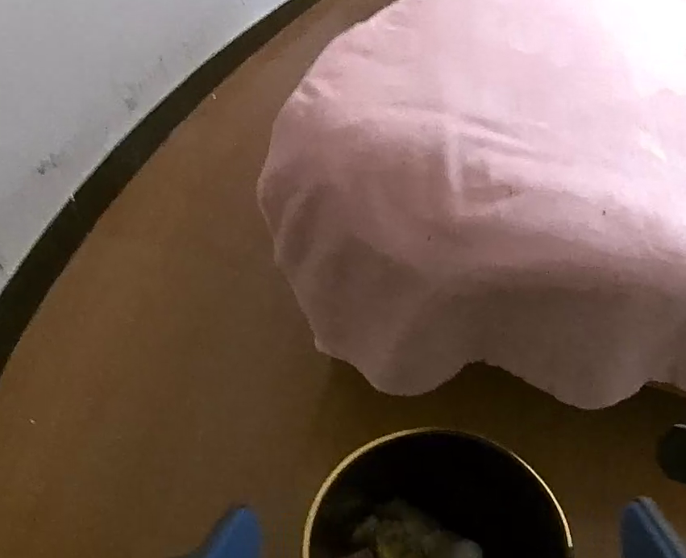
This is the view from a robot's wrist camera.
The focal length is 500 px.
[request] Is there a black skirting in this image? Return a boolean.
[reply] True
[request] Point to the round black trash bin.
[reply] column 502, row 486
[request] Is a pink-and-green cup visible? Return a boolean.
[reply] False
